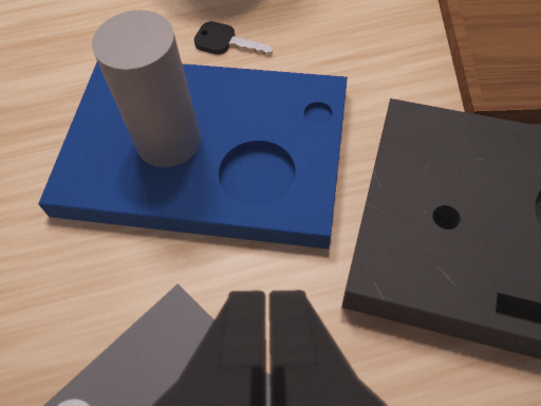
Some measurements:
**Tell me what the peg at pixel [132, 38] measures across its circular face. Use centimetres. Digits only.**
3.1

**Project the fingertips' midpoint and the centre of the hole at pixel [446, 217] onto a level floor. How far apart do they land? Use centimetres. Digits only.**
9.9

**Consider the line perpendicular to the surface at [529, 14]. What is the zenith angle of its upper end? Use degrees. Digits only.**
0

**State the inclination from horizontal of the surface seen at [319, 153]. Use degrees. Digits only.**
0

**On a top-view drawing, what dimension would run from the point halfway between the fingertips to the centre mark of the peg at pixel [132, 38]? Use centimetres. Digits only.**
12.9

